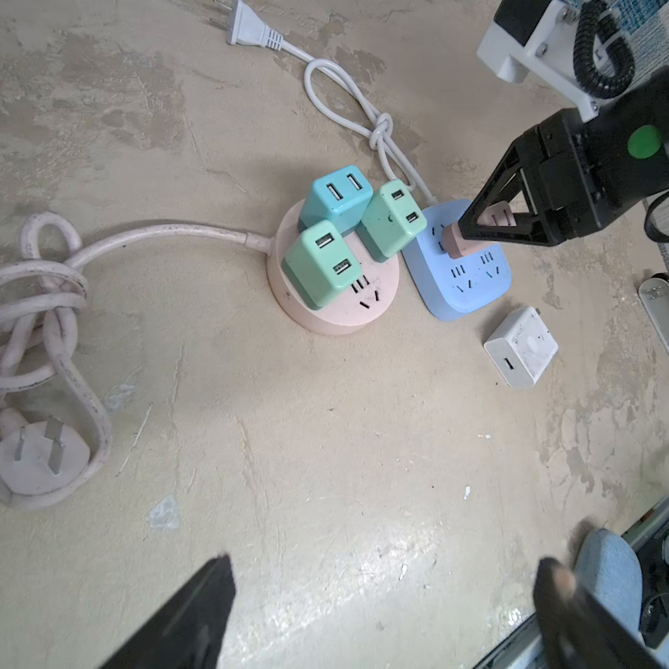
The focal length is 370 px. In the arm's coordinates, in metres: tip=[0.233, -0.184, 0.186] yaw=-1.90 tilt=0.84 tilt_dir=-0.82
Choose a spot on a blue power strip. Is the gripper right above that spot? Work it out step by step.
Blue power strip: pixel (459, 286)
Spot straight below the gripper: (254, 470)
Offset right in the image ≈ 0.162 m
Offset up in the image ≈ 0.138 m
Image right, in the arm's axes = (cos(yaw), sin(yaw)) = (cos(-1.90), sin(-1.90)) = (-0.323, -0.946)
Image up, in the arm's axes = (-sin(yaw), cos(yaw)) = (0.946, -0.323)
Move = offset right × image right + offset up × image up = 0.162 × (-0.323, -0.946) + 0.138 × (0.946, -0.323) = (0.078, -0.198) m
Goal = tip + move = (0.233, -0.184) + (0.078, -0.198) = (0.311, -0.382) m
Distance to move = √(0.078² + (-0.198)²) = 0.213 m
Lined up (within 0.02 m)? 0.213 ≥ 0.02, so no
